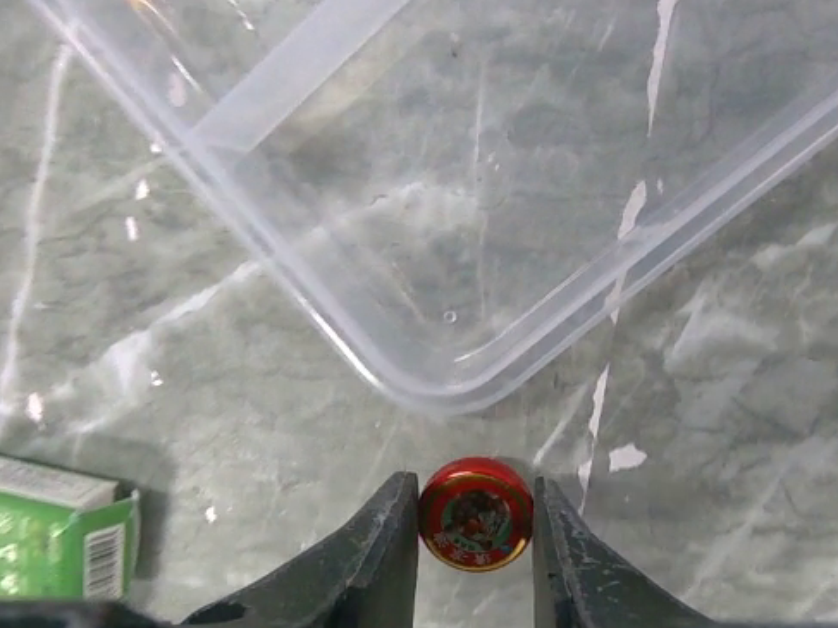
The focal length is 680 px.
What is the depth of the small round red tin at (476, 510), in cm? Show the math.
True size ≈ 2.6 cm
Edge pixels: (476, 458), (476, 572)
Size in the image = 572 − 458 = 114 px
Distance = focal length × true size / size in the image = 680 × 2.6 / 114 = 15.5 cm
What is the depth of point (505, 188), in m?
0.15
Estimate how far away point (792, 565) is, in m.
0.17
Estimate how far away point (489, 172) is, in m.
0.14
